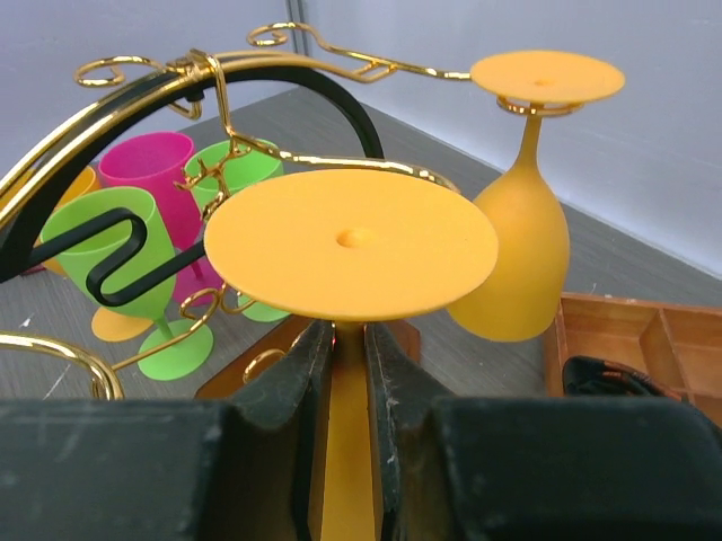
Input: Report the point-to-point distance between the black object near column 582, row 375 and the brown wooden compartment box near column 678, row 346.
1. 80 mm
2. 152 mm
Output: 2
